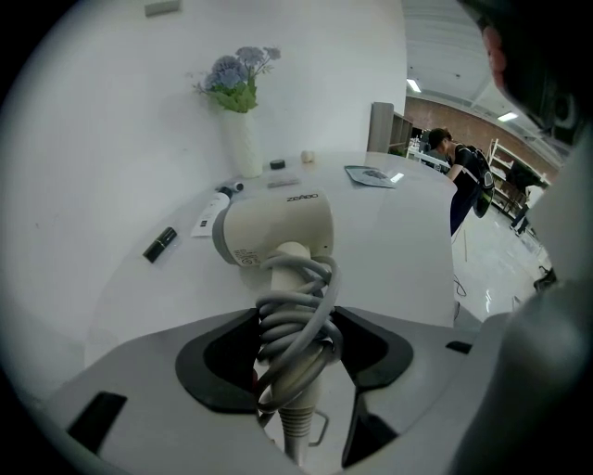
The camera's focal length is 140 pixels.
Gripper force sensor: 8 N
Query: Where along the depth axis is the spot at (x=385, y=217), counting from the camera? I need it in millimeters. Roughly is fine.
Result: 221
Query: Relative to the camera, is the spot at (x=205, y=172) nearer than the spot at (x=333, y=331)?
Result: no
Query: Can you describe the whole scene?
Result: A pale hair dryer with a grey cord wound around its handle is between the gripper's jaws, over a white table against a white wall. On the table are a white vase of bluish-purple flowers and several small items. In the background on the right, a person in dark clothes is leaning over near some shelves in a brightly lit room.
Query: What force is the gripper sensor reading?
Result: The gripper force sensor reads 8 N.
Query: In this image, which is closer: the spot at (x=293, y=185) or the spot at (x=262, y=135)?
Result: spot at (x=293, y=185)
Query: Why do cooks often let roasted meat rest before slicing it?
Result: Resting helps the meat keep more of its juices when it is cut.
Query: Work out how far the point at (x=295, y=319) is from the camera's viewpoint. I need it in millimeters. Roughly is fine.
Result: 85
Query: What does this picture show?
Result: It shows a gripper's view of a hair dryer with its cord wrapped around the handle, in front of a white table with a vase of flowers and a few small items on it.
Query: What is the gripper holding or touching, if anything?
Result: A hair dryer with a coiled cord.
